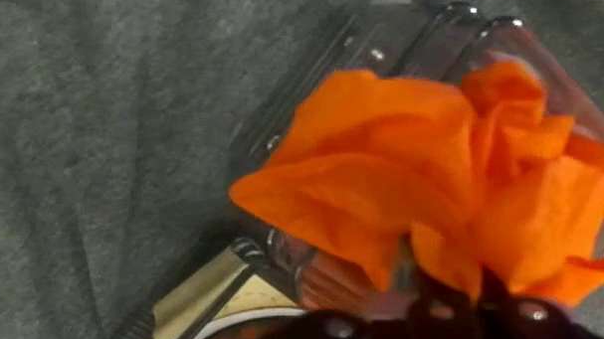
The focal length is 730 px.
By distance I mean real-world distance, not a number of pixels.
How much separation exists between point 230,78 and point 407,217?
0.143 m

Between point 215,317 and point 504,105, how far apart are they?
158 mm

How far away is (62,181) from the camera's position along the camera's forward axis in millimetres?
277

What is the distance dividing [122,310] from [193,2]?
0.129 m

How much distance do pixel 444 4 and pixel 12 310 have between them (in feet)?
0.685

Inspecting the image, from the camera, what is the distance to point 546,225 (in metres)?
0.142

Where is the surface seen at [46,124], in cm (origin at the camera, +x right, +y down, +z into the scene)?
(-9.2, -1.6, 26.8)

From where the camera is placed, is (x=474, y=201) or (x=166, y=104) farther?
(x=166, y=104)

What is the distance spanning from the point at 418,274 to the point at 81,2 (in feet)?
0.549

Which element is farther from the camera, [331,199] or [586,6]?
[586,6]

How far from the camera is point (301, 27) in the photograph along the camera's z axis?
285 mm

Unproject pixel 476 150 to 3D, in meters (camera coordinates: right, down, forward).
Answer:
(0.038, -0.004, 0.159)

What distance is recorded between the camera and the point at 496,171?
0.517ft

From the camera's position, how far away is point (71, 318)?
0.982 ft

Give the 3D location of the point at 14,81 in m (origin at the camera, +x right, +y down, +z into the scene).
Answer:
(-0.100, -0.031, 0.259)

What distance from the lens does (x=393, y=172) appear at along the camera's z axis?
158 mm

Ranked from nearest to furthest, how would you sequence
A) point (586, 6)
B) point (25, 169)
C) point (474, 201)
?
point (474, 201)
point (25, 169)
point (586, 6)

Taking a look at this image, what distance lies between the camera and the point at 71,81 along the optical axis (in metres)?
0.265

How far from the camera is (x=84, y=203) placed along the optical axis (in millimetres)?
282

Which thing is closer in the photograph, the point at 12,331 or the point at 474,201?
the point at 474,201

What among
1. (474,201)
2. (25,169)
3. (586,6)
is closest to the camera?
(474,201)

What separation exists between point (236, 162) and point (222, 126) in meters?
0.016

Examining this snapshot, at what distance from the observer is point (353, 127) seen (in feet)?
0.555
